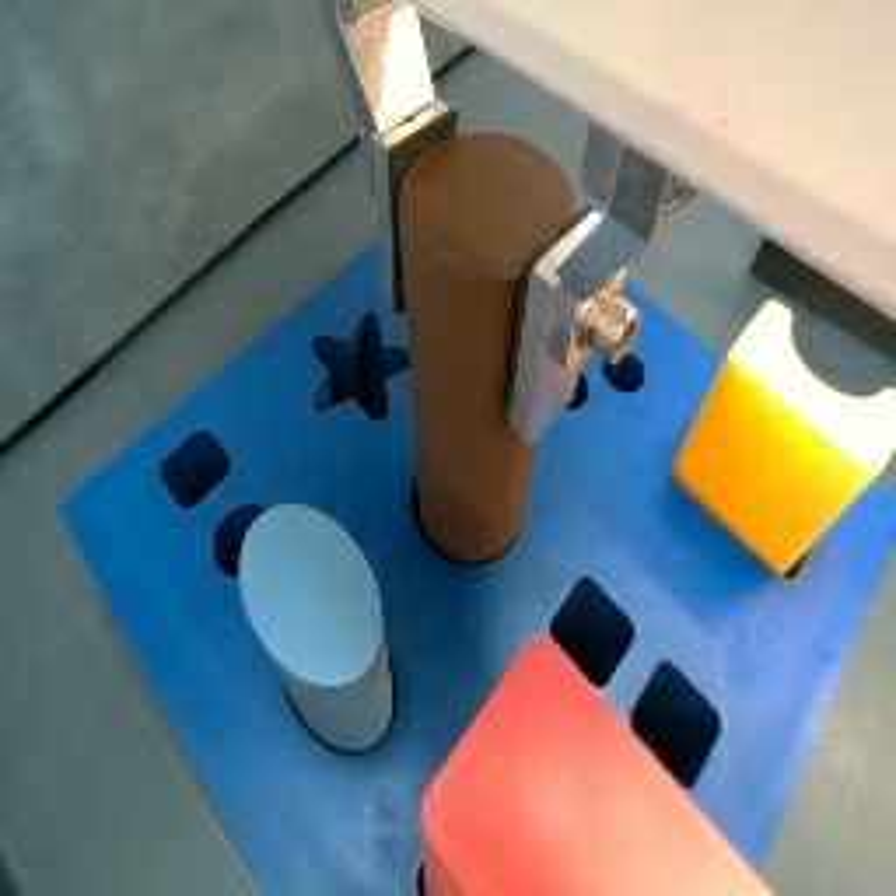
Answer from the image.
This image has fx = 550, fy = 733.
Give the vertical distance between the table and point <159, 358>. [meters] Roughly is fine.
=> Roughly 0.00 meters
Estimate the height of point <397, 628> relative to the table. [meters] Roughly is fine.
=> Roughly 0.05 meters
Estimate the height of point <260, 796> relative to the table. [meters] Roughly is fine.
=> Roughly 0.05 meters
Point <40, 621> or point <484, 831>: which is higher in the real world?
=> Point <484, 831>
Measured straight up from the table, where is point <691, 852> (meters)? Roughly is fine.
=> Roughly 0.15 meters
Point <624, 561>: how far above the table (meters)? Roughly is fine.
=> Roughly 0.05 meters
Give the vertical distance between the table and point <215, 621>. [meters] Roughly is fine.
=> Roughly 0.05 meters
